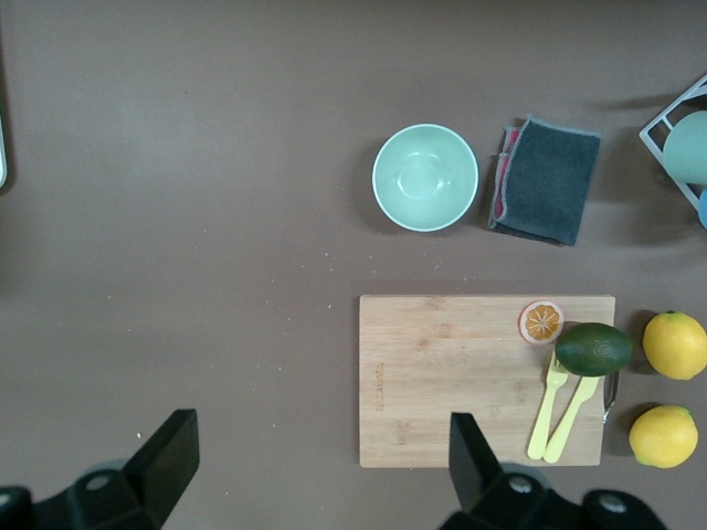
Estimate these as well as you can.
What is the direct line distance between pixel (281,384) and pixel (499,56), in centimetres?
50.3 centimetres.
how far away is pixel (570,118) from the camera in this shot
Report lengths in centimetres.
52.6 centimetres.
If I'm looking through this camera, how far away is pixel (105,341), in centimetres?
57.0 centimetres.
Is it pixel (206,511) or pixel (499,56) that's closer to the camera?
Pixel (499,56).
closer one? pixel (676,173) / pixel (270,455)
Pixel (676,173).
